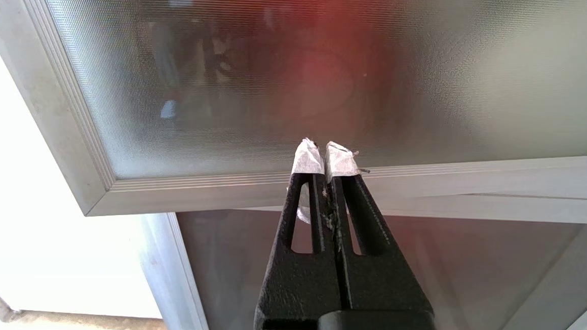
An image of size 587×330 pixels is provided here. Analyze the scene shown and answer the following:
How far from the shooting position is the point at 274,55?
0.252m

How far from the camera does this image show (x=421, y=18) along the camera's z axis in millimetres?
234

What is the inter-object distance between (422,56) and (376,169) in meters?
0.105

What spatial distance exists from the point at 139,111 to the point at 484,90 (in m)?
0.288

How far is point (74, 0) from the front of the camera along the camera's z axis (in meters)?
0.235

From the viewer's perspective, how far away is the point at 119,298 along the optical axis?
35.42 inches

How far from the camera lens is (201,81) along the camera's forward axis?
264mm

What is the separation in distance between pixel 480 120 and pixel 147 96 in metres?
0.283

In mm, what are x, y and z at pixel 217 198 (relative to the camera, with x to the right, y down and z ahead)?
(-71, 32, 307)

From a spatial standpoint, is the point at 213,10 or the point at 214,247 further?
the point at 214,247

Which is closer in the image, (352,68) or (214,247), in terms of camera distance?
(352,68)

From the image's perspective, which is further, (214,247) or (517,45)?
(214,247)

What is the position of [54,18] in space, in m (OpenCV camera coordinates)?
(-0.175, -0.107, 0.237)

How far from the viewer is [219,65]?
0.257 m

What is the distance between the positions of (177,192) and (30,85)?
0.139m

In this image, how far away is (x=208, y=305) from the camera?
481mm

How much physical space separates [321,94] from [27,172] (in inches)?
25.93

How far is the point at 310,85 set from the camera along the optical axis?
26.4cm

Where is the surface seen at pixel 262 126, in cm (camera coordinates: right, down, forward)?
(-2.7, -3.3, 28.4)

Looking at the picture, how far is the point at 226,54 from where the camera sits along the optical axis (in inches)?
9.93

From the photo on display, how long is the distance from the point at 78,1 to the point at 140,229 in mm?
248
